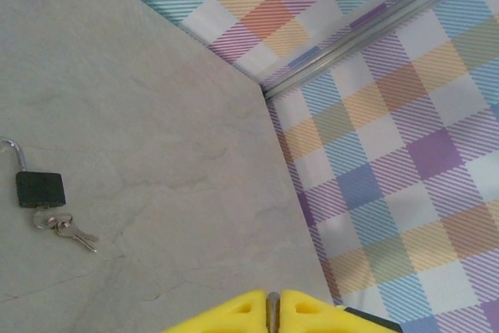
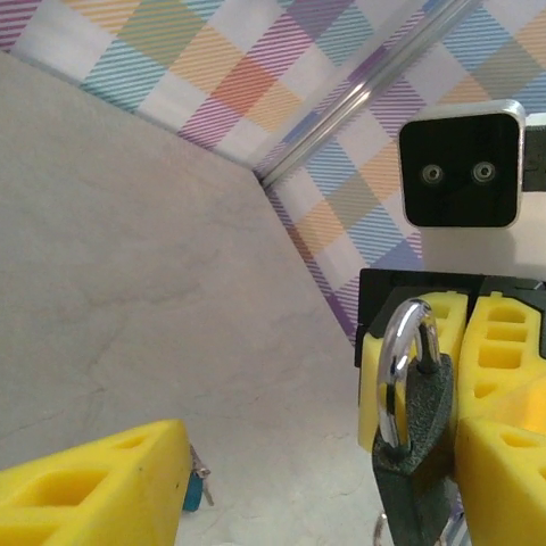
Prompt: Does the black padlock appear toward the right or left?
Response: right

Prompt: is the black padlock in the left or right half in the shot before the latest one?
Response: left

